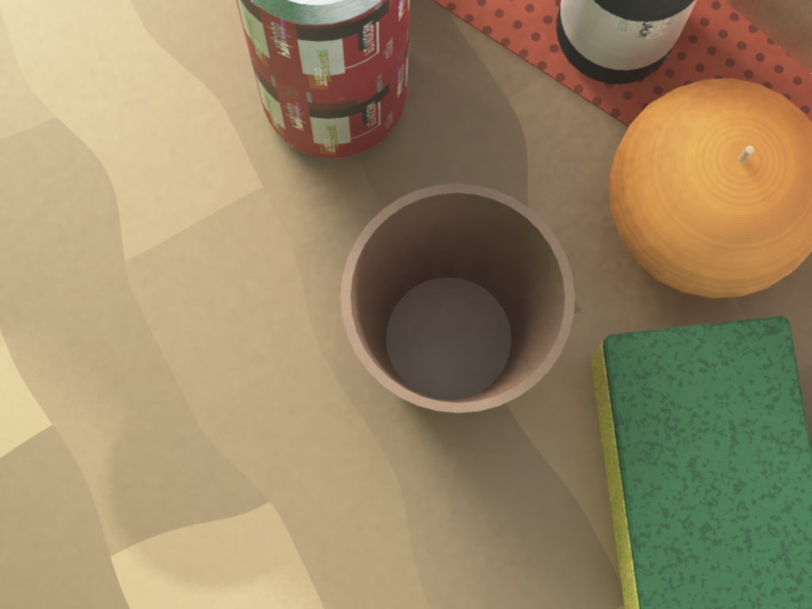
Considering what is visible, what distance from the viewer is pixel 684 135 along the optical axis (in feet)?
1.568

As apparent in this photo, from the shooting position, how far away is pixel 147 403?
0.524m

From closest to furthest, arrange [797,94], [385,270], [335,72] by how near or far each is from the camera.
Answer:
[335,72] → [385,270] → [797,94]

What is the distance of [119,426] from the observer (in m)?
0.523

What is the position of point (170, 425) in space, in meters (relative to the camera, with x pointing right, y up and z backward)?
(-0.082, -0.042, -0.523)

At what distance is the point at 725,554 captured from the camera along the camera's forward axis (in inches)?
18.88

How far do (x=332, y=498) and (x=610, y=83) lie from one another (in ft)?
0.593

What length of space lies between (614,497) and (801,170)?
0.125 m

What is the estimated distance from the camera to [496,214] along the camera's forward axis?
0.471m

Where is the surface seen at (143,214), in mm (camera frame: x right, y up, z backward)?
(-94, 32, -538)

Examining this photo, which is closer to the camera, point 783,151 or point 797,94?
point 783,151

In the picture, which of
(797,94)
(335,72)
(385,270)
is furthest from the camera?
(797,94)

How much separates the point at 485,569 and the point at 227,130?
0.182 m

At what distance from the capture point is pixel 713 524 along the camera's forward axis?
48.1 cm

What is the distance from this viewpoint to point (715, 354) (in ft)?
1.616

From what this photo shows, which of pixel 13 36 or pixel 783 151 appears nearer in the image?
pixel 783 151

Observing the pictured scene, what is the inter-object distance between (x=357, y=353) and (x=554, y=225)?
118 mm

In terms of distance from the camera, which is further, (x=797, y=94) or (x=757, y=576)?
(x=797, y=94)

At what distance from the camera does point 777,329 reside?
0.494 meters

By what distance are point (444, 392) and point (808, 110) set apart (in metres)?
0.169

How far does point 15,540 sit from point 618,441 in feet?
0.682

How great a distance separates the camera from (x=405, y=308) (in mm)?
528

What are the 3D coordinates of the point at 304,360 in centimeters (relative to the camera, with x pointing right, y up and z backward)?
(-3.6, -2.0, -52.8)
